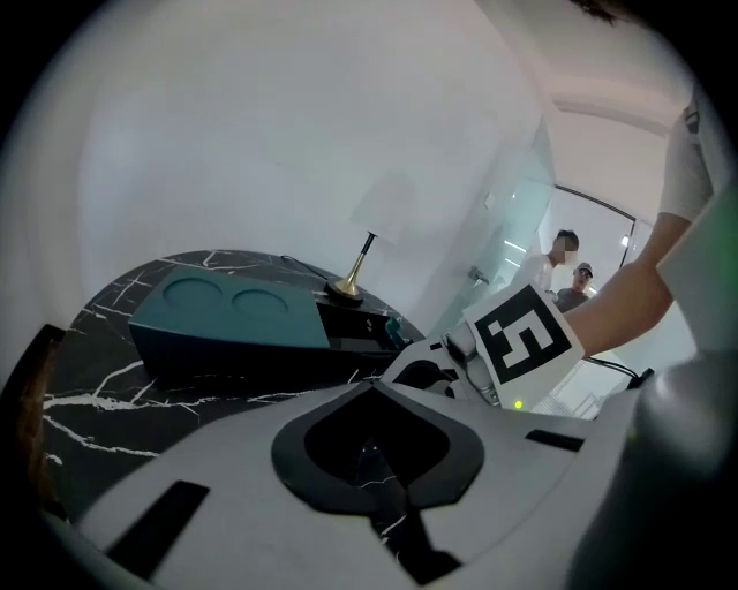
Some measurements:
Checking the box seen at x=230, y=318 against the point at x=383, y=346, the farther from the camera turns out to be the point at x=383, y=346.
The distance between the lens and the brass lamp stem seen at x=349, y=284 is 0.526m.
Relative to the camera, the point at x=419, y=149 sits at a depth of 0.564m.
In terms of distance to the camera, between the point at x=231, y=333 and the point at x=263, y=169 the larger belongs to the point at x=263, y=169.
From where the picture was taken, the point at x=223, y=179 is about 0.375m away.
